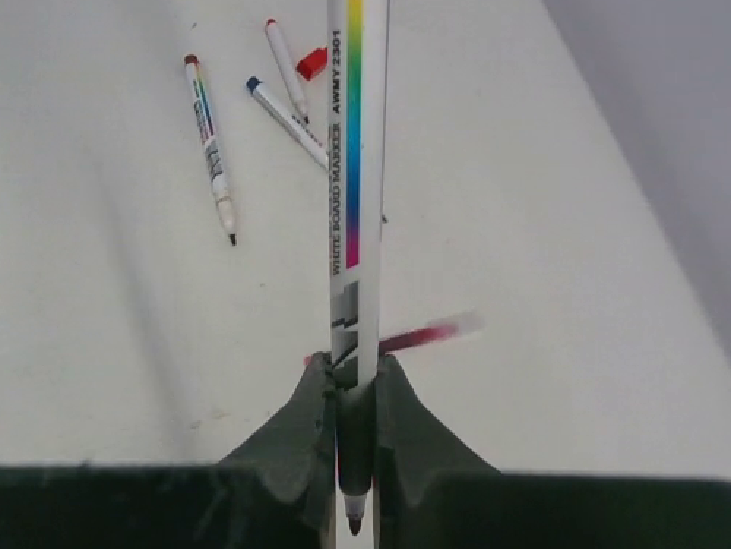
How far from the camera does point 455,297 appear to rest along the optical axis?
41.5 centimetres

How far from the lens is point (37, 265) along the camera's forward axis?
28.8 centimetres

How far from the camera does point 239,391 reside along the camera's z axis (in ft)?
1.022

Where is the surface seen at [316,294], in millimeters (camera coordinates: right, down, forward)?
(-31, 13, 360)

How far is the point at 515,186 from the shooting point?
499 mm

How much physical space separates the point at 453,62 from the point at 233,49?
21.6 cm

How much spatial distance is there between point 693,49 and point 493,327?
14.52 inches

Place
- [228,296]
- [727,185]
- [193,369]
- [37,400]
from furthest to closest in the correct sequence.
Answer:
[727,185] > [228,296] > [193,369] > [37,400]

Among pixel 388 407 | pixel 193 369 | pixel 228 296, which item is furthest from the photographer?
pixel 228 296

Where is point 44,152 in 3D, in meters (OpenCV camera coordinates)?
(-0.177, -0.067, 0.313)

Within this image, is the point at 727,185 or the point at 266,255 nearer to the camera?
the point at 266,255

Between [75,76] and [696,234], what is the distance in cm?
57.4

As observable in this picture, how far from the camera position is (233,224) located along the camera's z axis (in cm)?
34.7

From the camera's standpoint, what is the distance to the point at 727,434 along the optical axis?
509mm

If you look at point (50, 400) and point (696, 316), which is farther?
point (696, 316)

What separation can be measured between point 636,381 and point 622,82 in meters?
0.334

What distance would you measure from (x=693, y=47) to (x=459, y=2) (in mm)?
232

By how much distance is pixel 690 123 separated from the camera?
57.2 cm

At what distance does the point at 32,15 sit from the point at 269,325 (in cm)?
23.3

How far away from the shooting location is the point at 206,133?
360mm

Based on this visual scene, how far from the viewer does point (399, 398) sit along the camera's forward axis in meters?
0.106

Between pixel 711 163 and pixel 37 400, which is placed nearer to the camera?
pixel 37 400

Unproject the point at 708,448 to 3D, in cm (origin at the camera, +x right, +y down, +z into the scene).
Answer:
(29.9, 15.2, 48.7)
